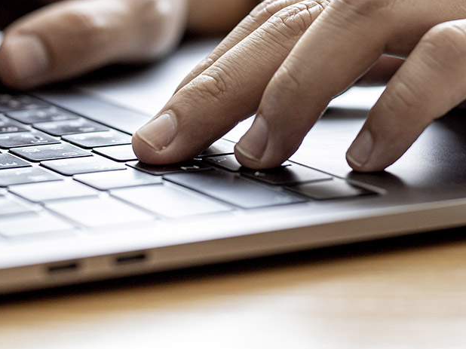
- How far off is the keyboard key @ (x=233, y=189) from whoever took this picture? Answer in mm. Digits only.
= 386
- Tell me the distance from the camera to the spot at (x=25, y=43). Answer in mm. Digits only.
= 567
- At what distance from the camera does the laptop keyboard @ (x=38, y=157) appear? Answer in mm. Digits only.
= 421
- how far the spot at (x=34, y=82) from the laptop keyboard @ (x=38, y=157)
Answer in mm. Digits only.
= 152
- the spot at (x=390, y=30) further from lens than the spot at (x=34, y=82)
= No
